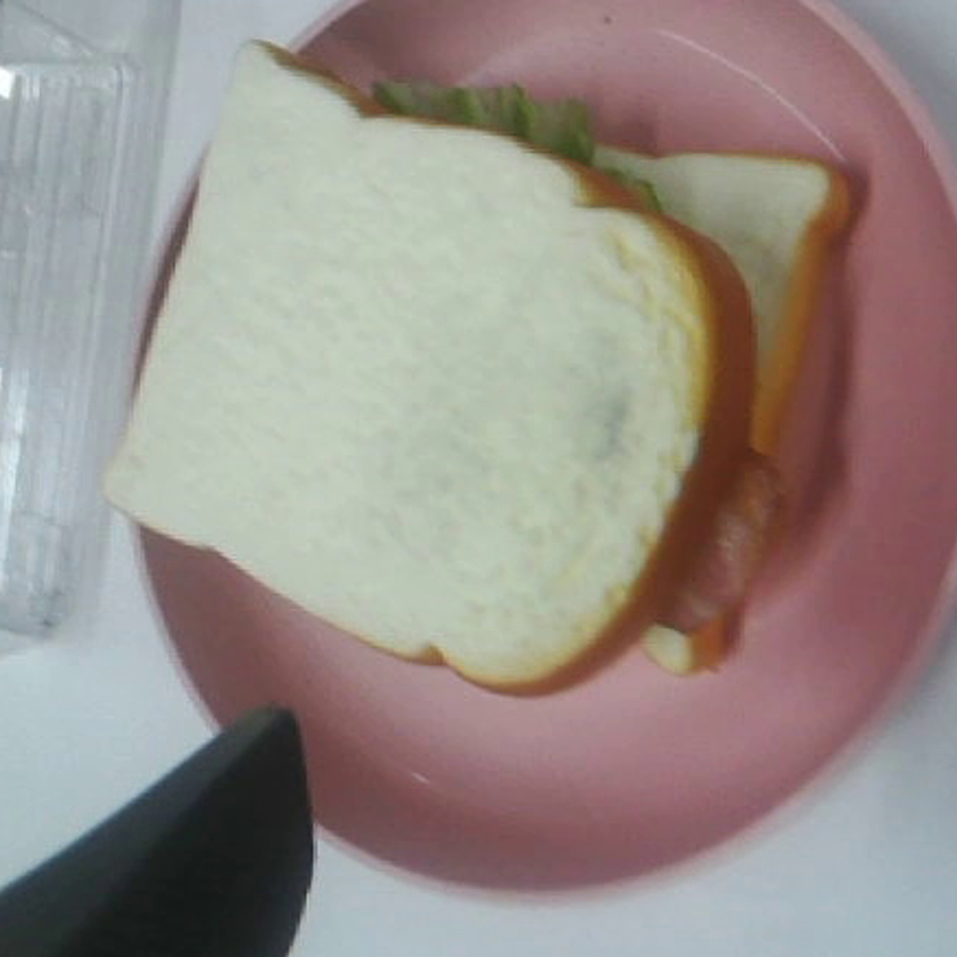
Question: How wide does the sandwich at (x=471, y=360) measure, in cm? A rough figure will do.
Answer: 13 centimetres.

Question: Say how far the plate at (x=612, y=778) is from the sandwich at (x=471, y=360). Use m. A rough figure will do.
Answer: 0.10 metres.

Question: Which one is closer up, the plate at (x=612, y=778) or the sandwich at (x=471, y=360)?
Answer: The sandwich.

